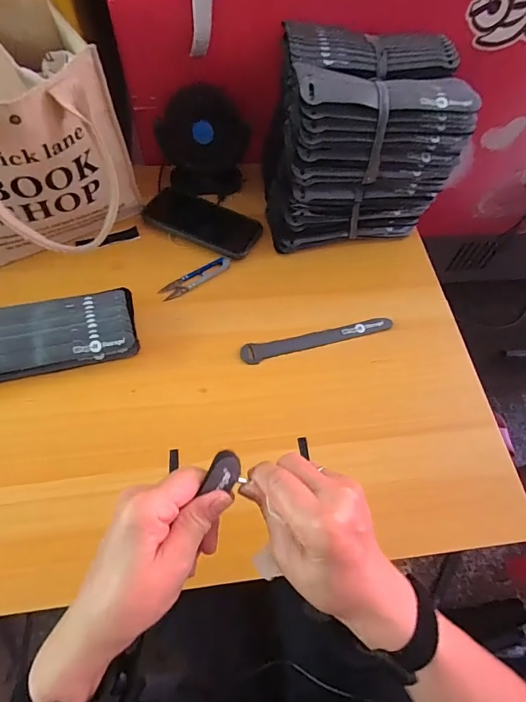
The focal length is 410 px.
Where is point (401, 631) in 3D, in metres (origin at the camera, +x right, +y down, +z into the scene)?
(0.092, 0.185, 0.269)

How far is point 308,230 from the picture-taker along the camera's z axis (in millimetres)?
552

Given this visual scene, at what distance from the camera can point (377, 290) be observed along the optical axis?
557 mm

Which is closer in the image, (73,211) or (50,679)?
(50,679)

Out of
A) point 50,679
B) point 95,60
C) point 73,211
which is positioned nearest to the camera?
point 50,679

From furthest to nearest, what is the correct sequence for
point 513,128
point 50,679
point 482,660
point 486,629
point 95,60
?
point 486,629 → point 513,128 → point 95,60 → point 482,660 → point 50,679

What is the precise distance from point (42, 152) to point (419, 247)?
49.3 cm

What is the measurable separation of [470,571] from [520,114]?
903 millimetres

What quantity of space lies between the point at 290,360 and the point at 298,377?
0.075ft

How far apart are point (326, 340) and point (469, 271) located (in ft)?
2.86

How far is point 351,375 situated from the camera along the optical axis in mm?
503

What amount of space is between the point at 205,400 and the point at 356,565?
26.0 centimetres

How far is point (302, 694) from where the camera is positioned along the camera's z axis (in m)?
0.40

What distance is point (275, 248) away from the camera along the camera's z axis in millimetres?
580

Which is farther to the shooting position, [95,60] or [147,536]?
[95,60]

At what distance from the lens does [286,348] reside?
0.50 meters

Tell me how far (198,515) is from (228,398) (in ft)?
0.70

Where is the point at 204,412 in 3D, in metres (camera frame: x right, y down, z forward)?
(-0.068, 0.071, 0.469)

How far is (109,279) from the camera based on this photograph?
0.54 metres

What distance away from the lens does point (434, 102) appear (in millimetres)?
445

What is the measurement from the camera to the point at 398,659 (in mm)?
272

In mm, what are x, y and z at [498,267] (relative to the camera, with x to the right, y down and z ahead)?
(692, -245, 1197)

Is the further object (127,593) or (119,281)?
(119,281)
